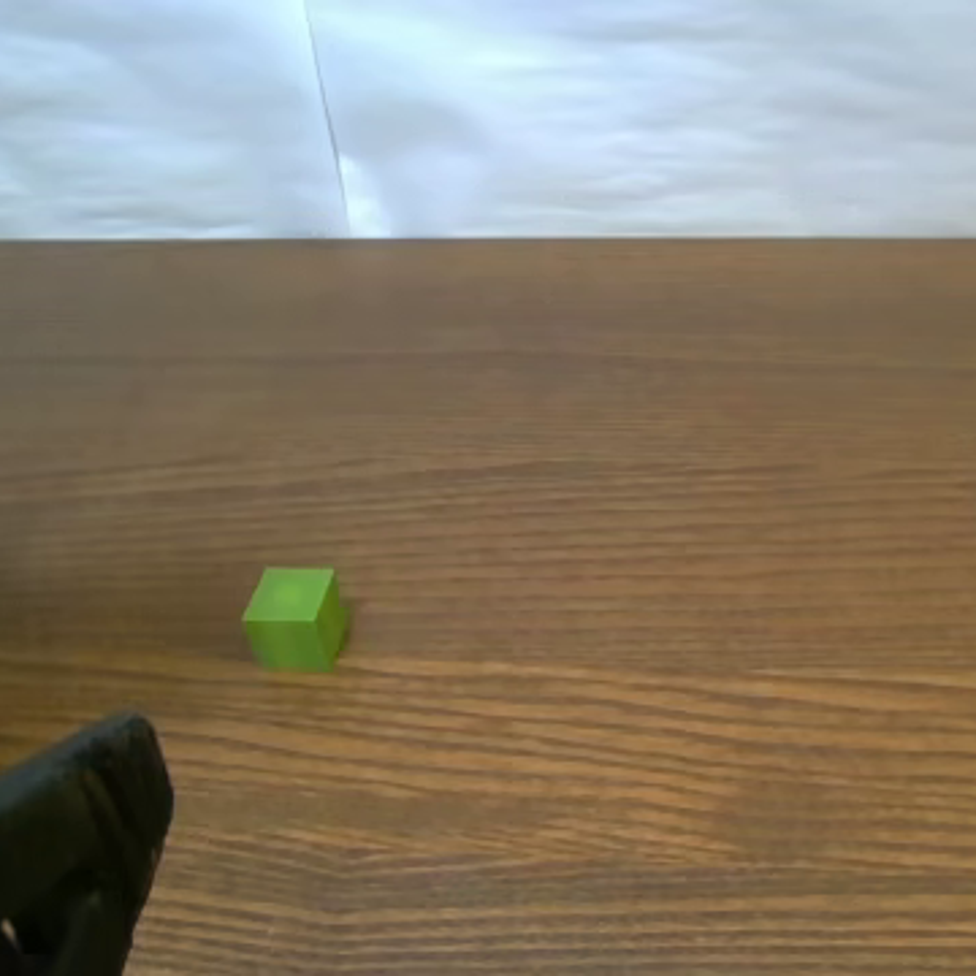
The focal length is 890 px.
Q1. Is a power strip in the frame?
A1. no

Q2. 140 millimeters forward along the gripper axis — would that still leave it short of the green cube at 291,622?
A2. yes

